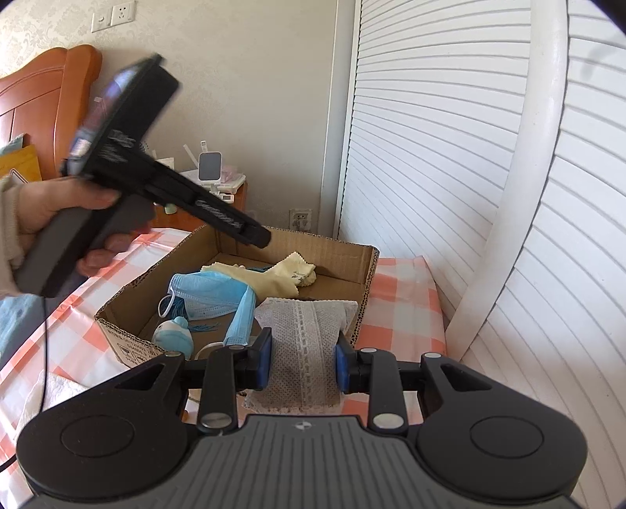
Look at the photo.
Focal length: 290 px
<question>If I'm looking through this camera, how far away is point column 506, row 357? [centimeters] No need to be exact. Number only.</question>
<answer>25</answer>
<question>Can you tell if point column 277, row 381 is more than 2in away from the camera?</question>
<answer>Yes</answer>
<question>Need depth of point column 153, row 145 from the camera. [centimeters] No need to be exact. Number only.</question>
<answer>87</answer>
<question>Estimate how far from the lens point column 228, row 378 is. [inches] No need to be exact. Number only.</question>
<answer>3</answer>
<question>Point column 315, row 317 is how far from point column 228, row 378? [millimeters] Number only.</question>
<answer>65</answer>
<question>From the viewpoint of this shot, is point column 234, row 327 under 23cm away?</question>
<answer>No</answer>
